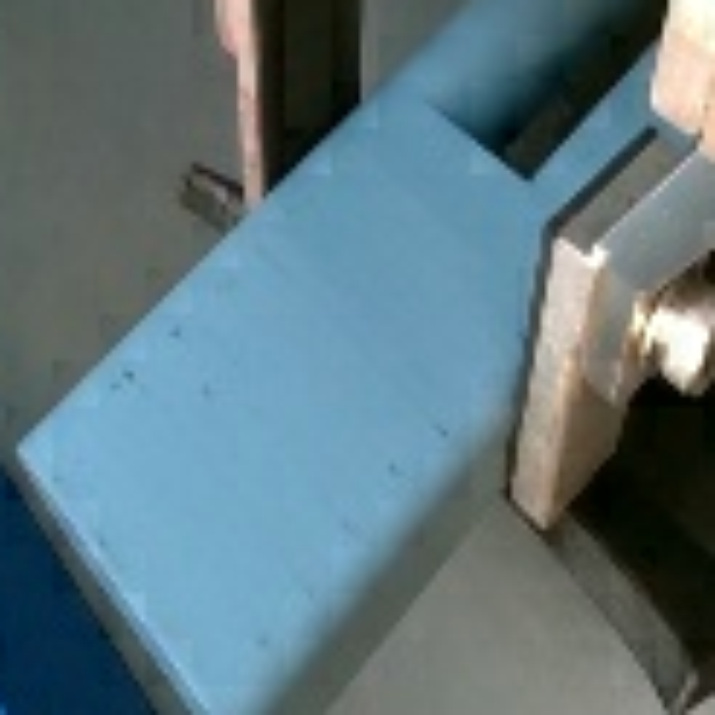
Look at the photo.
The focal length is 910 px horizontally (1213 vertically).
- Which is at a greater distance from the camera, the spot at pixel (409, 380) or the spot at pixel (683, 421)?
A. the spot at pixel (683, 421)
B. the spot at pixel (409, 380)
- A
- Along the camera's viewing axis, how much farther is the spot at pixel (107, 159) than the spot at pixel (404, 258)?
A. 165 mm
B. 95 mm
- A
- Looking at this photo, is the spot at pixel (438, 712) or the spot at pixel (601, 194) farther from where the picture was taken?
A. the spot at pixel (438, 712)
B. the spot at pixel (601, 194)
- A
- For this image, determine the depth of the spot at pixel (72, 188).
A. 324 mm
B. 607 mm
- A
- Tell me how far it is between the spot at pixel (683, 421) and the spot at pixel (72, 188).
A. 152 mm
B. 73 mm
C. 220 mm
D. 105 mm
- C
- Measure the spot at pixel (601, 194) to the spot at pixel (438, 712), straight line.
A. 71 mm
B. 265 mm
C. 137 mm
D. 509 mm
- C
